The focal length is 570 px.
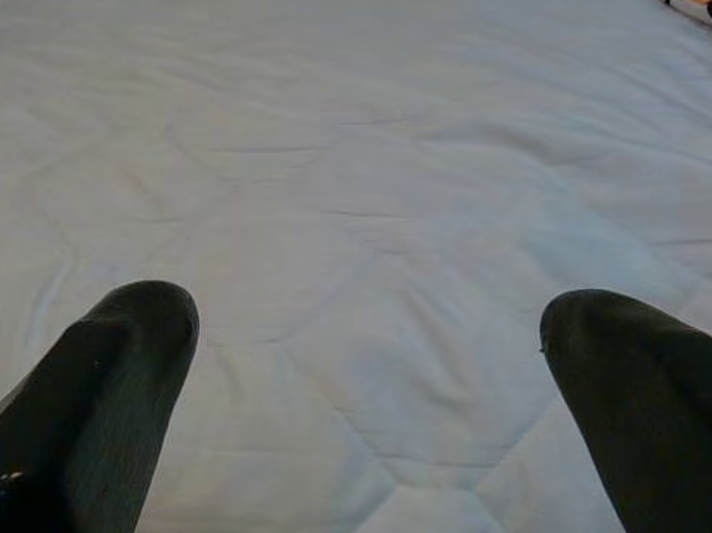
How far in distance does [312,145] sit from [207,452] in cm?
23.0

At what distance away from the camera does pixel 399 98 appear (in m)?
0.450

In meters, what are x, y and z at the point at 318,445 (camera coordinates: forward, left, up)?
(0.263, 0.017, -0.083)

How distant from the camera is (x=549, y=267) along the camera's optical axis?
0.327 metres

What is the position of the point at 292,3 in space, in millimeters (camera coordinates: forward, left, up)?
(588, 66, 276)

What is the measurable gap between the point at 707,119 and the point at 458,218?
0.231m

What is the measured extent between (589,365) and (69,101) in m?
0.473

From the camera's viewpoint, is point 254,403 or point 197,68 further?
point 197,68

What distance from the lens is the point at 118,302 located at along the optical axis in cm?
8.8

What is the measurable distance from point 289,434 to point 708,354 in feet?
0.708

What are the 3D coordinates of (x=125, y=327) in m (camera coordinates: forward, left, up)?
(0.077, 0.032, -0.008)

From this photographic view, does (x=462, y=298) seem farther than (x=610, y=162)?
No

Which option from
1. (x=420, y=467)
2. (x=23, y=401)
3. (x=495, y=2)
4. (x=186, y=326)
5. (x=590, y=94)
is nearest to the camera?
(x=23, y=401)

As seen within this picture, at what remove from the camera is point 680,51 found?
512 millimetres

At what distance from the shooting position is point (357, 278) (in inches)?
12.55

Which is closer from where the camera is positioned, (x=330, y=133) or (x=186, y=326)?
(x=186, y=326)

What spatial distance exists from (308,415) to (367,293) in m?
0.076

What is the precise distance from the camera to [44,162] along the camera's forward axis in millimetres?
392

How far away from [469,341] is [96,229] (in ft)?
0.766

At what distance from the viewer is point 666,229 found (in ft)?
1.148

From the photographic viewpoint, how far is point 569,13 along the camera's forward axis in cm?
56.9

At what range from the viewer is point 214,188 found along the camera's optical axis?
373mm

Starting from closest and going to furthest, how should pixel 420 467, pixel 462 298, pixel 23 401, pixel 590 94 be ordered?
pixel 23 401 → pixel 420 467 → pixel 462 298 → pixel 590 94
